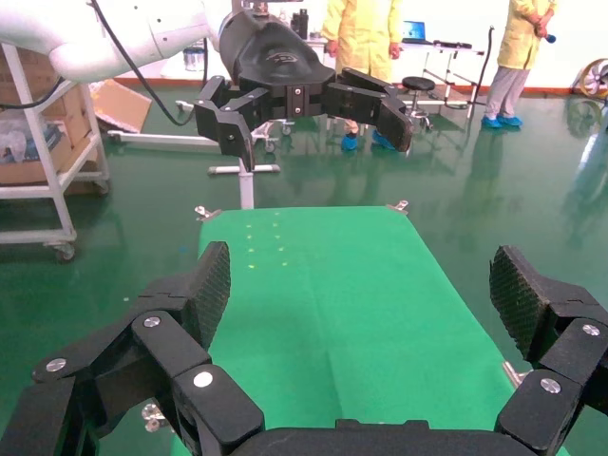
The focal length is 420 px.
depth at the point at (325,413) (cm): 70.2
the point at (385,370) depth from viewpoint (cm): 76.4
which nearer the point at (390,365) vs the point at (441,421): point at (441,421)
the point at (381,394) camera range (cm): 71.9
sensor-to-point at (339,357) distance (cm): 80.0
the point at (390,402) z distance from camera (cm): 70.5
